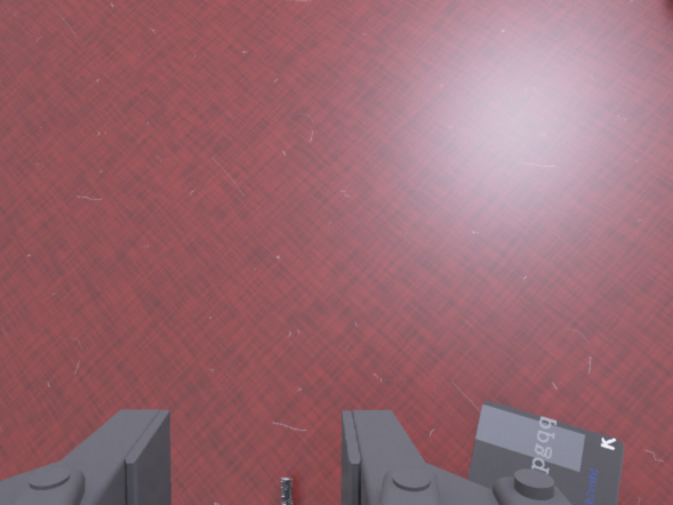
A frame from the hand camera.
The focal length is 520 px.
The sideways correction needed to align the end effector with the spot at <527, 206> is 11.1 cm right.
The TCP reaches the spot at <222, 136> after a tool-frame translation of 4.0 cm left, 8.5 cm up and 20.0 cm forward.
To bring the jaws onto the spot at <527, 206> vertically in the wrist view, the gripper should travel 4.7 cm up.
